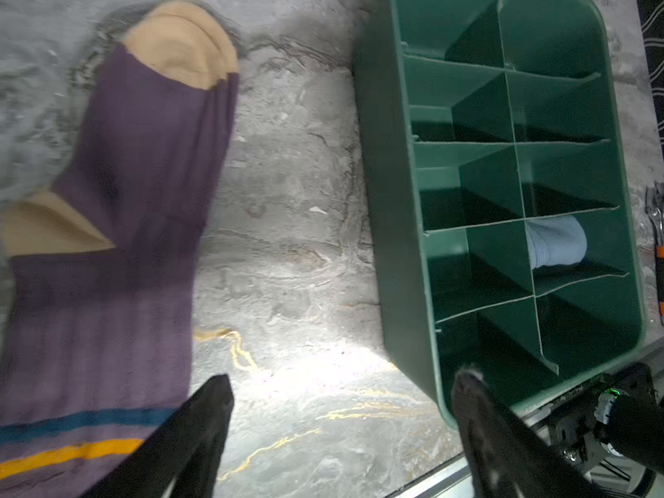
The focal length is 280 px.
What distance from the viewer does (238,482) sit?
217 millimetres

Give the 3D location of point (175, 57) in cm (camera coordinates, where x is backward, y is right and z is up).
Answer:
(-20.2, -11.3, 13.0)

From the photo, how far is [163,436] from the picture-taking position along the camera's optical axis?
68 millimetres

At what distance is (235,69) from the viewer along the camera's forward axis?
211 millimetres

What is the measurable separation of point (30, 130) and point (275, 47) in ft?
0.579

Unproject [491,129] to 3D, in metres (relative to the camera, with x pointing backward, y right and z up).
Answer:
(-0.238, 0.142, 0.100)

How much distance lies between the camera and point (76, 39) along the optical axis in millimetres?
192

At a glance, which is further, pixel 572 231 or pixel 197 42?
pixel 572 231

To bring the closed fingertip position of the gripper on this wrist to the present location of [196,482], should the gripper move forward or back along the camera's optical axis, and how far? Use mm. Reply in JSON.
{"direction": "back", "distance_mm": 21}

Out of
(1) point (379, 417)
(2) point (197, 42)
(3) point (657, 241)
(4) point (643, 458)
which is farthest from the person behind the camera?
(3) point (657, 241)

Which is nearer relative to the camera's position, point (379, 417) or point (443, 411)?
point (443, 411)

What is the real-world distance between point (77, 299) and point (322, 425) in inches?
7.62

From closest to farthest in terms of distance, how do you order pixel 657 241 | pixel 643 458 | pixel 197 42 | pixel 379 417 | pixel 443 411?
pixel 443 411 → pixel 197 42 → pixel 379 417 → pixel 643 458 → pixel 657 241

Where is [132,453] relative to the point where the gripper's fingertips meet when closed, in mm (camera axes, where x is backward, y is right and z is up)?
(33, -46, 6)

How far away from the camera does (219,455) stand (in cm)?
8.9

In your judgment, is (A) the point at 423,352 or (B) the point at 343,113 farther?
(B) the point at 343,113

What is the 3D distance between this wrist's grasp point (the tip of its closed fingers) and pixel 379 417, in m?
0.186

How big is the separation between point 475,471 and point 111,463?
8.48 inches

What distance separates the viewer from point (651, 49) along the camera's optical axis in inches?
17.01

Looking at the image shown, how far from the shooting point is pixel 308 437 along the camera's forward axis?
23.3 centimetres

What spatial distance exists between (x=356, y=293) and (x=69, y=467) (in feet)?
0.686

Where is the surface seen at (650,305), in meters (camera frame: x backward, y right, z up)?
(-0.397, 0.474, -0.078)

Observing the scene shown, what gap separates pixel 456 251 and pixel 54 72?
0.341 metres

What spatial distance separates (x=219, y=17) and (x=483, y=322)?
0.347m

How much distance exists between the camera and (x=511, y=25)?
24.7 cm

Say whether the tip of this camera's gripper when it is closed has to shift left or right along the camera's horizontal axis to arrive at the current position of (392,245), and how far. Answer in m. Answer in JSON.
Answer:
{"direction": "right", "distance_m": 0.043}

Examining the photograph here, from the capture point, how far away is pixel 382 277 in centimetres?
23.8
